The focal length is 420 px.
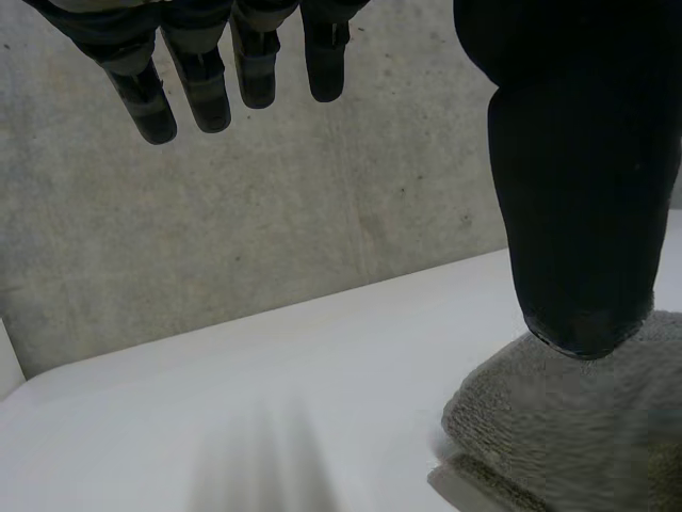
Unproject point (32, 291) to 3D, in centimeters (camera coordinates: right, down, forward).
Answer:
(-47.6, 4.9, 63.7)

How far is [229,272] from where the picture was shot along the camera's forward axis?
2.298 ft

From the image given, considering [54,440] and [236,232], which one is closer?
[54,440]

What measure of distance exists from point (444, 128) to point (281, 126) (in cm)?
29.1

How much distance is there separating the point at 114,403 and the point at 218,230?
0.31 m

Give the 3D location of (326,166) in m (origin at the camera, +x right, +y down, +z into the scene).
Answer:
(-0.026, -0.157, 0.712)

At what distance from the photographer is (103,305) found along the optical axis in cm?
66.3

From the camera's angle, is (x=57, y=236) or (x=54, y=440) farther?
(x=57, y=236)

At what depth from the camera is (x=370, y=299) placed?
2.203ft

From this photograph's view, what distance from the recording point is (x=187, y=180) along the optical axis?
2.179 ft

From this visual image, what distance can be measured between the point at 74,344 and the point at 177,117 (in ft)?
1.29

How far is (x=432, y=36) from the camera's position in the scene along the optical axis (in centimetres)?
72.0

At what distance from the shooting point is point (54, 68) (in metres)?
0.60

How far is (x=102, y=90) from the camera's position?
0.62 m

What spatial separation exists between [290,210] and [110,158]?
0.29 metres

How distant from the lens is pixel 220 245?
691mm
